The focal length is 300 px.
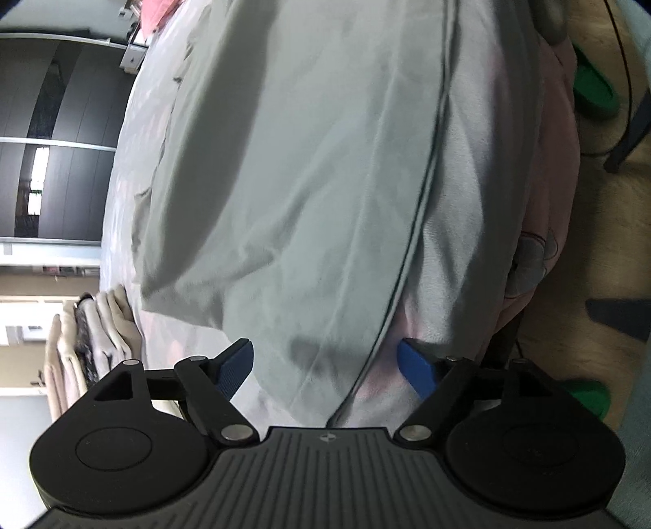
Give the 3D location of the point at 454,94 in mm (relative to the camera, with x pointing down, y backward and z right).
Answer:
(-80, -110, 57)

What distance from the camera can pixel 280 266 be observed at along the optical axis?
18.2cm

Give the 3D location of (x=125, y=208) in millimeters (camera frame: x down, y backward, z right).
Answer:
(-172, -675, -548)

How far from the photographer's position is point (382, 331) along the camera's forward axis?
13.5cm

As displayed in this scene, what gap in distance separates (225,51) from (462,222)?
224 millimetres

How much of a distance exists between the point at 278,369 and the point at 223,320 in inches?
2.89

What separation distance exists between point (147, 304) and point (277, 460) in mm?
219

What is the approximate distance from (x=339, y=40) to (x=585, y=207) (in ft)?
1.81

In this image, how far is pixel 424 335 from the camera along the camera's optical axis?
12.4cm

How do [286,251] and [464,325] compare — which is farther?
[286,251]

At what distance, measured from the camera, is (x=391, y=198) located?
130mm

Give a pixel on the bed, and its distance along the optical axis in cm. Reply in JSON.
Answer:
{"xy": [122, 203], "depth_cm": 73.4}

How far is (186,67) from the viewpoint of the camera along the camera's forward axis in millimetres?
371

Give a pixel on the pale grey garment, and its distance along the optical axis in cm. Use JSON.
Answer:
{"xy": [305, 183], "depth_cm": 16.9}

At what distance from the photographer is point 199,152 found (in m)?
0.20

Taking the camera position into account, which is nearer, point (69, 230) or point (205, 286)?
point (205, 286)

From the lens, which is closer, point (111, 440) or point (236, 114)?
point (111, 440)

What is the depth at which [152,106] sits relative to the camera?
0.58 m

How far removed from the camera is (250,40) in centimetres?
19.5
